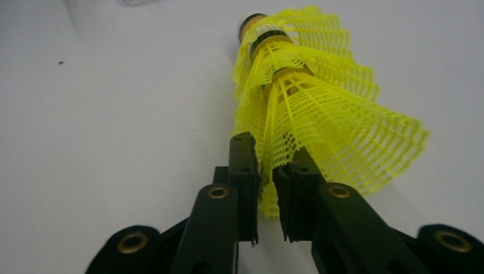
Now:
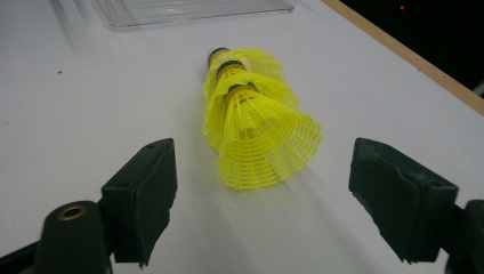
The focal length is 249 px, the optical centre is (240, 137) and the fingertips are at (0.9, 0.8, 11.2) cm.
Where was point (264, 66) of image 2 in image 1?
[319, 36]
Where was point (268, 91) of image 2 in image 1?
[327, 74]
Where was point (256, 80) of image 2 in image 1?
[309, 58]
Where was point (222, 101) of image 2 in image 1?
[259, 88]
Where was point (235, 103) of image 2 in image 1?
[281, 93]
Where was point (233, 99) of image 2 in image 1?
[276, 87]
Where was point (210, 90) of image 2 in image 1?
[243, 75]
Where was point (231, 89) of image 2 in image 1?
[274, 73]
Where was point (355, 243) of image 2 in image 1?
out of view
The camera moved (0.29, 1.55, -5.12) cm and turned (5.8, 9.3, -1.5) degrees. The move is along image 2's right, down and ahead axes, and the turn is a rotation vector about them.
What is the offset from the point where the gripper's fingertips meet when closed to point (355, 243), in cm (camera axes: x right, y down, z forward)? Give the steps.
In image 1: out of view, so can't triangulate
Depth by eye ≈ 15.5 cm
Right of the camera = (x - centre x) × depth / focal length = (355 - 240) × 15.5 / 249 = 7.2 cm
Down from the camera = (y - centre y) × depth / focal length = (243 - 137) × 15.5 / 249 = 6.6 cm
From the fingertips = (right, down, depth) - fingertips = (7.2, 6.6, 15.5) - (0.9, 0.8, 11.2) = (6.3, 5.8, 4.3) cm
Would closing now pinch that exact spot? no
